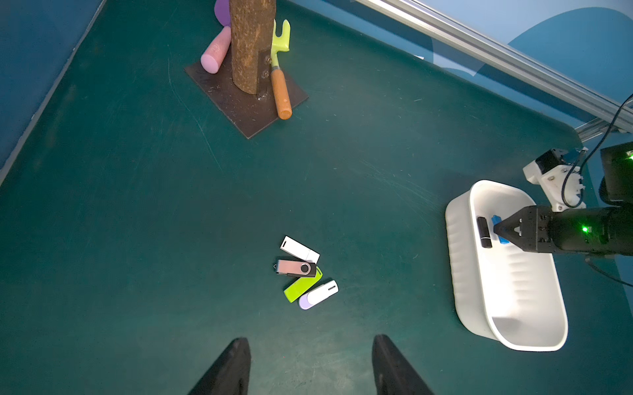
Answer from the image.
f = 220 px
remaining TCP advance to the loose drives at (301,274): 16 cm
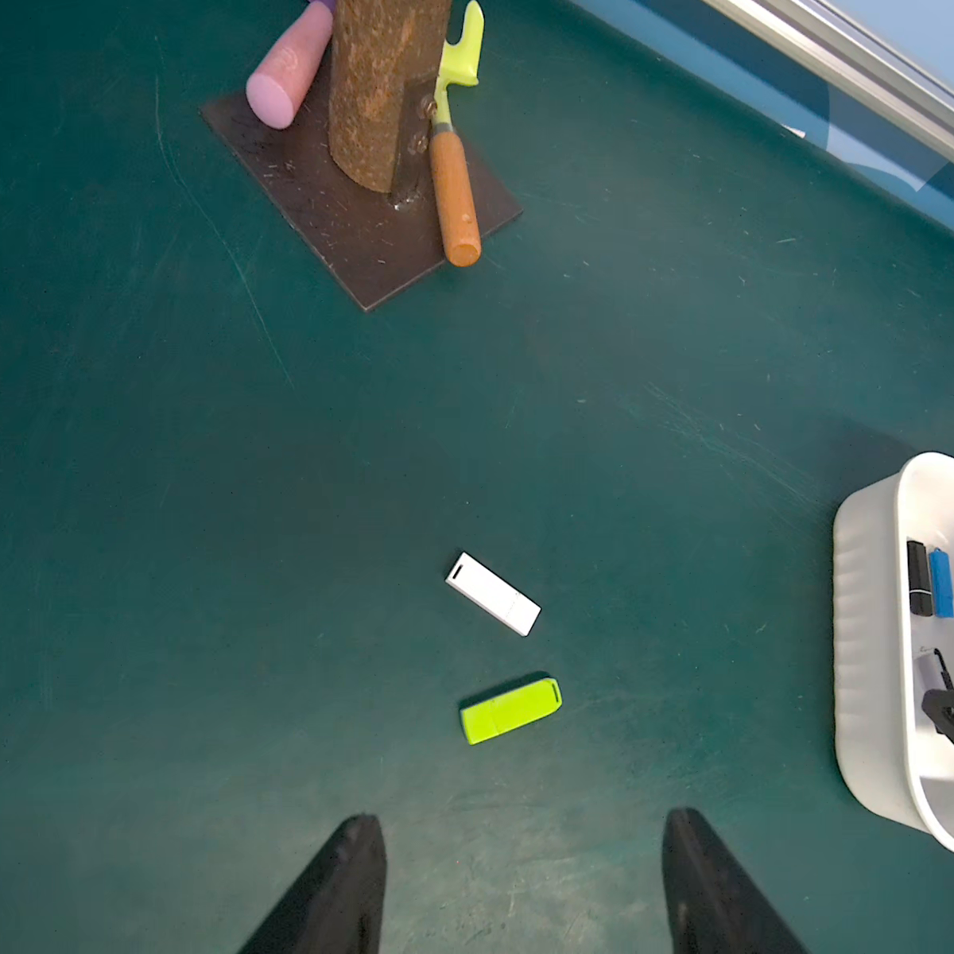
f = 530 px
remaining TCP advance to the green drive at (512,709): 15 cm
